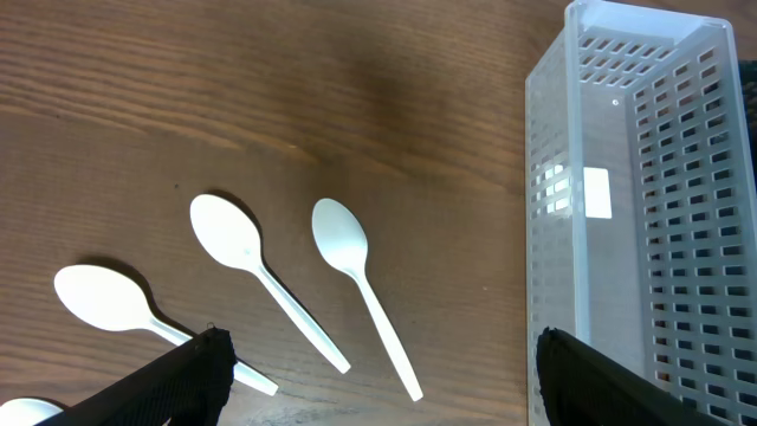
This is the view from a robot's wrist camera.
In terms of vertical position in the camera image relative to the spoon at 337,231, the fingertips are further down.
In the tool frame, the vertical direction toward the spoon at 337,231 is down.
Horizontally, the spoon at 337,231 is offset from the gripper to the left.
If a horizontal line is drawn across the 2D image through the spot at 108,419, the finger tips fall above it.
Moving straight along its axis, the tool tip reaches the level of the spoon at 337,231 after 19.4 cm.
